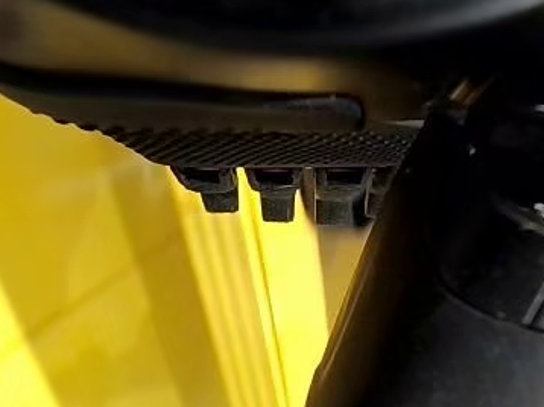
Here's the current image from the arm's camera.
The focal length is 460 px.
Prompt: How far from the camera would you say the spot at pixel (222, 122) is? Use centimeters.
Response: 6.8 cm

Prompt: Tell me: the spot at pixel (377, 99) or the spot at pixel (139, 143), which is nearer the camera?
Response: the spot at pixel (377, 99)

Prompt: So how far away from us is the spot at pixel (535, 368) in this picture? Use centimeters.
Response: 5.6 cm

